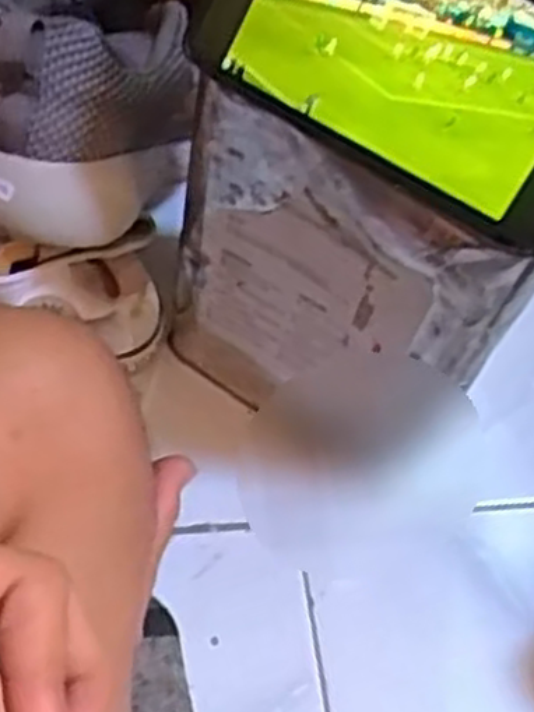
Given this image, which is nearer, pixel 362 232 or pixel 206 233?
pixel 362 232

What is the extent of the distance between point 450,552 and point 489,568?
2.3 centimetres

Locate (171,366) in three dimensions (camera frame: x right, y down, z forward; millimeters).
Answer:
(-58, 7, 613)

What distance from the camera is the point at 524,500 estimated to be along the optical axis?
610mm

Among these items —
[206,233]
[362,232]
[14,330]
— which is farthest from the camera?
[206,233]

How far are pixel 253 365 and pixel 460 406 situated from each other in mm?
135

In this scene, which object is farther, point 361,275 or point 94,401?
point 361,275

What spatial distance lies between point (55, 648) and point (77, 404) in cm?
17.4

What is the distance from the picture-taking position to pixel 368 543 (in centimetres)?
58.2

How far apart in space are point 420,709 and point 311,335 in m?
0.20

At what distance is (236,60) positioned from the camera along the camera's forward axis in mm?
413

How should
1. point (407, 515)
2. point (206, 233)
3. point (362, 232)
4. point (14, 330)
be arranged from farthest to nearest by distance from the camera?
point (407, 515)
point (206, 233)
point (362, 232)
point (14, 330)

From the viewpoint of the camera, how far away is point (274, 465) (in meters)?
0.60

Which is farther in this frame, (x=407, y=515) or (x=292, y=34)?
(x=407, y=515)

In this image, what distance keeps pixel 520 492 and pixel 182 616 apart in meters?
0.21

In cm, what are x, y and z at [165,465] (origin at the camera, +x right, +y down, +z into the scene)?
(-5.0, 5.4, 49.3)

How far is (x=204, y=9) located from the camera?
16.44 inches

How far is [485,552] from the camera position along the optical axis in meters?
0.59

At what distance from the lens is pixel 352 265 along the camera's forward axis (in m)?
0.47

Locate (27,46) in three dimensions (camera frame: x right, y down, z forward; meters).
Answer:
(-0.108, -0.139, 0.453)

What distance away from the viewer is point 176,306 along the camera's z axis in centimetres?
59.3

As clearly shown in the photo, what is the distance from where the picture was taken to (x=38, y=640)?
217 mm

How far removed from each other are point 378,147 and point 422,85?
0.090ft
